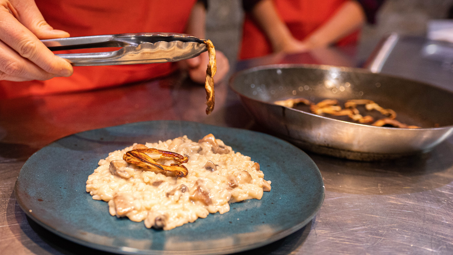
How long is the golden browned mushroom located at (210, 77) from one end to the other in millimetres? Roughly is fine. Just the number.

76

